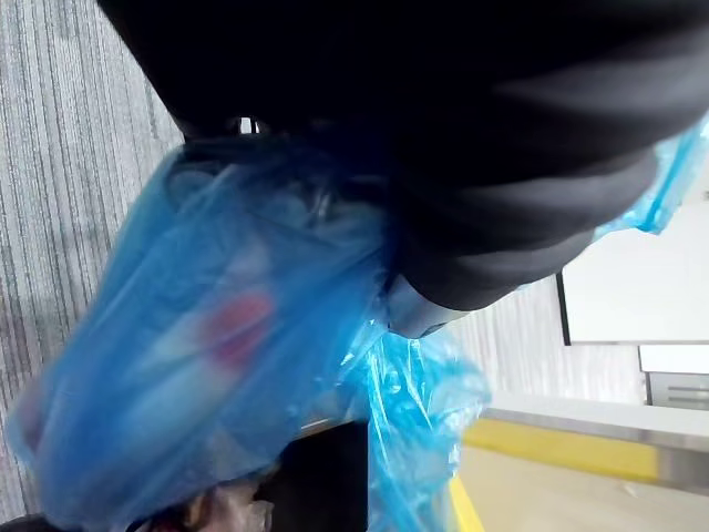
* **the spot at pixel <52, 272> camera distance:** 45.6 centimeters
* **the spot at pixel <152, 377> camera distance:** 7.0 centimeters
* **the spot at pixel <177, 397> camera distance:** 7.1 centimeters
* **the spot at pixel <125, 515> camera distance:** 9.3 centimeters
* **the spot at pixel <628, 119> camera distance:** 5.5 centimeters
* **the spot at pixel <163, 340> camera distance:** 7.0 centimeters
